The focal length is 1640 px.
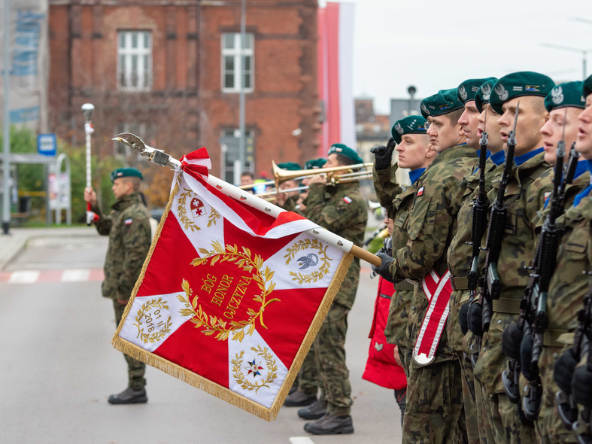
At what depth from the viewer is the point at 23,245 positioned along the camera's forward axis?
48.4 m

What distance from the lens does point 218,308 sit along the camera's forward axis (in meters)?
8.87

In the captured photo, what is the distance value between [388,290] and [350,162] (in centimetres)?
393

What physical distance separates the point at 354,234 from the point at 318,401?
145cm

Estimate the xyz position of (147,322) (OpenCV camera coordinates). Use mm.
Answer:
(-827, 560, 9138)

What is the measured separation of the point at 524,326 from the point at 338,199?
7749mm

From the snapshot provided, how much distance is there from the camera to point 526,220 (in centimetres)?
694

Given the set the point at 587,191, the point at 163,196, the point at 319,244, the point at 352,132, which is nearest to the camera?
the point at 587,191

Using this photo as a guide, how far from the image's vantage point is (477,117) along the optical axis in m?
8.46

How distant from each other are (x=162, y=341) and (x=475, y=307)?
2432mm

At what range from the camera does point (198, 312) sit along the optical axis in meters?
8.98

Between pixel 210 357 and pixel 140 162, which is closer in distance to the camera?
pixel 210 357

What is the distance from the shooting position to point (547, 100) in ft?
21.9

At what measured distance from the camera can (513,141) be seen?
6.94 metres

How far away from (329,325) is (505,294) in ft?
21.1

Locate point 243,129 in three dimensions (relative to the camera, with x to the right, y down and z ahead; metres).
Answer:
(-2.05, -3.62, 63.86)

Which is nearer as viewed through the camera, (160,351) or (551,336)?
(551,336)

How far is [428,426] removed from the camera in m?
8.59

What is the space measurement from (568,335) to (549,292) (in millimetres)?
343

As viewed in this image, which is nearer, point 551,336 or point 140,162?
point 551,336

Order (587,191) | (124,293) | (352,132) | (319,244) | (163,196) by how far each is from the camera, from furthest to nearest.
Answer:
1. (163,196)
2. (352,132)
3. (124,293)
4. (319,244)
5. (587,191)

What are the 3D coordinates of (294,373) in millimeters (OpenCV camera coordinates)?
(-8, 790, 8531)

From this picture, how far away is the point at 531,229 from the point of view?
273 inches
